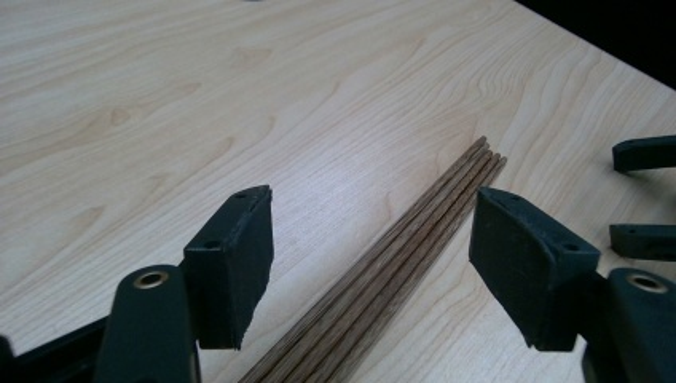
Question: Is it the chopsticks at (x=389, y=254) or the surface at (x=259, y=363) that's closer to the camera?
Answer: It's the surface at (x=259, y=363).

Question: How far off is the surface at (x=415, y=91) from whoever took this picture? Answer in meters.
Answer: The surface at (x=415, y=91) sits about 0.281 m away.

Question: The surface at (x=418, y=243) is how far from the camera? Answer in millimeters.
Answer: 198 mm.

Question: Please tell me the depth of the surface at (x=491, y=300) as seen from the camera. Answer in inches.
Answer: Around 7.5 in.

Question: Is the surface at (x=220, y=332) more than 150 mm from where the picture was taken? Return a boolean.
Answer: false

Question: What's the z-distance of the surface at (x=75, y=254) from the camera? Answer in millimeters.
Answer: Its depth is about 172 mm.

